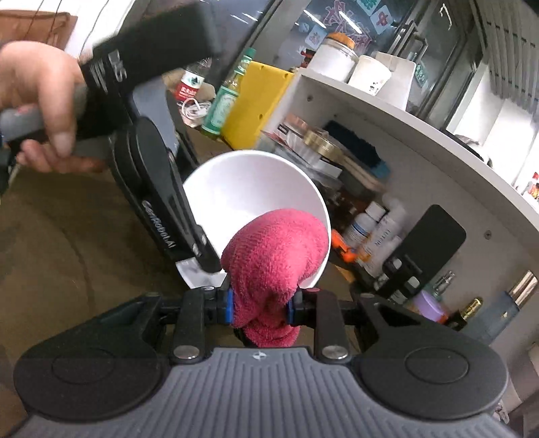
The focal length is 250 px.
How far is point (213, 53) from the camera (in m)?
0.097
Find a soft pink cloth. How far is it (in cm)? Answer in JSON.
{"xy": [279, 248], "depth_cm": 11.0}
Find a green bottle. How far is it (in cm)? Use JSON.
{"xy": [229, 92], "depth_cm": 52.9}
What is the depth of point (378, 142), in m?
0.484
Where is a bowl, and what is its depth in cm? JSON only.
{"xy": [238, 186], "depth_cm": 20.9}
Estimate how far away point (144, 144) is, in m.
0.114
